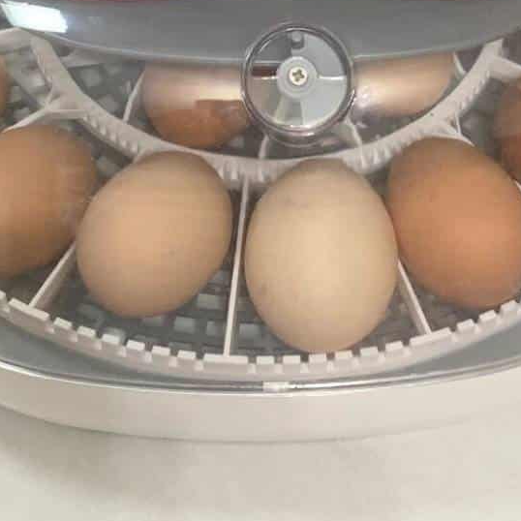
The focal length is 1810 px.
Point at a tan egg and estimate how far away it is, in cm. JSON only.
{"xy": [321, 257], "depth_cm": 54.0}
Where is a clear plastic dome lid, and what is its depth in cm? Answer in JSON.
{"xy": [258, 73], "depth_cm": 54.6}
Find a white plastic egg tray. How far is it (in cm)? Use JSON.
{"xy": [244, 168], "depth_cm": 57.1}
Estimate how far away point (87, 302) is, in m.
0.566
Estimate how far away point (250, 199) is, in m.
0.569
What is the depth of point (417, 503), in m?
0.577
